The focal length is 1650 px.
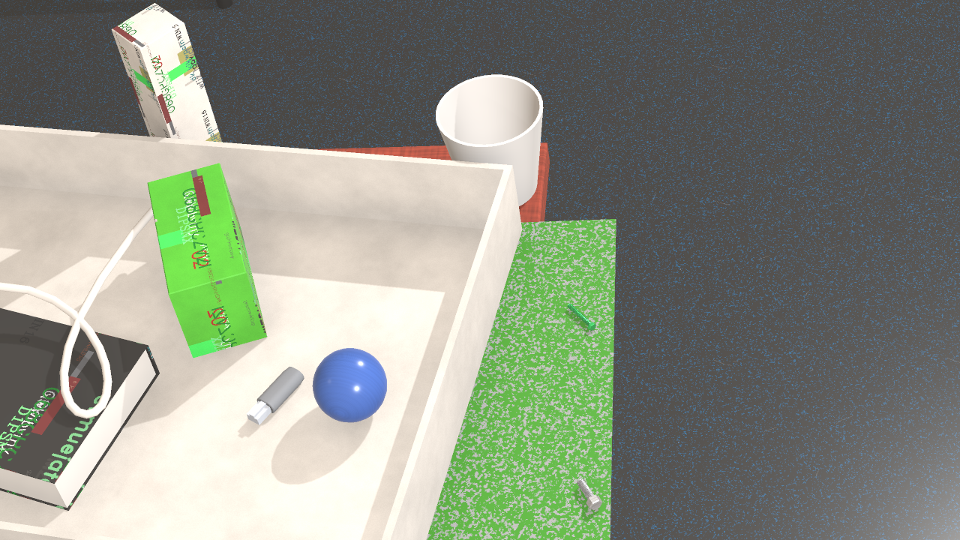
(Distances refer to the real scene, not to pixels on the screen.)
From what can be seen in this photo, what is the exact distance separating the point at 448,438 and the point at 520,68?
151.3 centimetres

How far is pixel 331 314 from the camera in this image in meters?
1.347

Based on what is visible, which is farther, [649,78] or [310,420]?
[649,78]

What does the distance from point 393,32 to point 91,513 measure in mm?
1642

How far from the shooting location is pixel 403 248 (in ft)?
4.556

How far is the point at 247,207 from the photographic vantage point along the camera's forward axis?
144.6cm

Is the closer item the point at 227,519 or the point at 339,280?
the point at 227,519

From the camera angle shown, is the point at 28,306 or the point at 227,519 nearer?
the point at 227,519

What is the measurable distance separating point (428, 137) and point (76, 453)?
1.398 meters

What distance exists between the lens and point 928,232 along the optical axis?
231.1cm

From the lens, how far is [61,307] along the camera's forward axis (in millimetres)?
1308

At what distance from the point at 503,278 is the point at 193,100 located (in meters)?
0.315

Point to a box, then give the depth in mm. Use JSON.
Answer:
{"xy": [205, 261], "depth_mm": 1295}

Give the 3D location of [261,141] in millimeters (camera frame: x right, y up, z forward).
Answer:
(-348, 204, 2618)

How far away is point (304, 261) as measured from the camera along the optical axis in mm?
1393

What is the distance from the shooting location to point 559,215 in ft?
7.948

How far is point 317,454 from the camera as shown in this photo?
124.9cm

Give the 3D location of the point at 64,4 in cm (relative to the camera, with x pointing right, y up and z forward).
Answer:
(-74.0, 47.3, 293.6)
